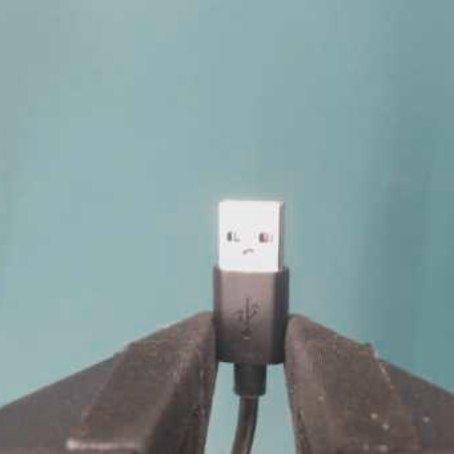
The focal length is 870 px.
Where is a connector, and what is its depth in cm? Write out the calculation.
Location: (252, 276)
Edges: (215, 298), (288, 298)
Size in pixels = 288 - 215 = 73 px
True size ~ 1.3 cm
Distance from the camera = focal length * true size / size in pixels = 870 * 1.3 / 73 = 15.5 cm
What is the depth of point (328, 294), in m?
0.306
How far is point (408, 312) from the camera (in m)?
0.316
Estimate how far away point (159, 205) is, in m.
0.282
